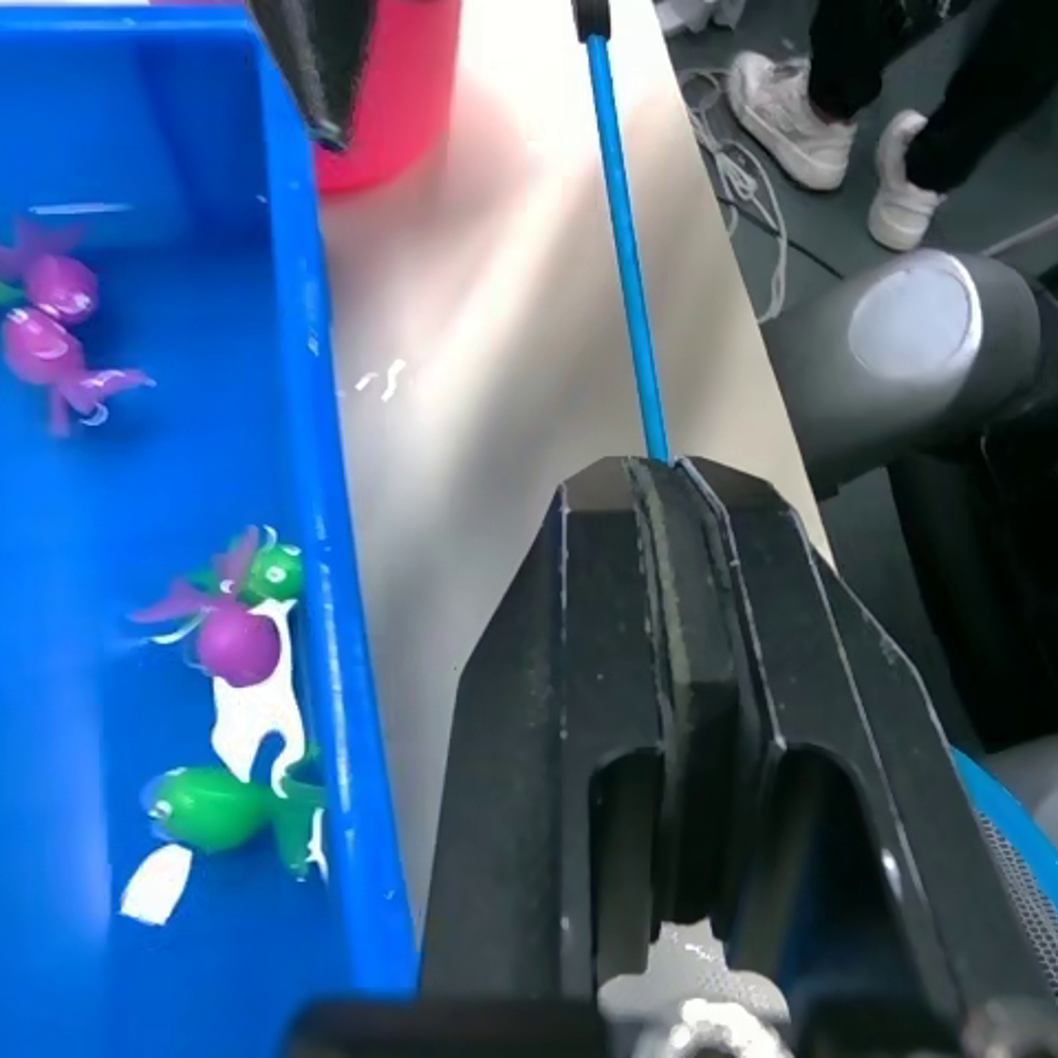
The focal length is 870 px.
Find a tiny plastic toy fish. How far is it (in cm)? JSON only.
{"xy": [236, 640], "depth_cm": 19.6}
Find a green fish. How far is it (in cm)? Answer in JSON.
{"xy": [203, 810], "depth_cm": 18.1}
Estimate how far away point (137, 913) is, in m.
0.182
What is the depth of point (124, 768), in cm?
19.4
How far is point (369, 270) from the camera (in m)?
0.282
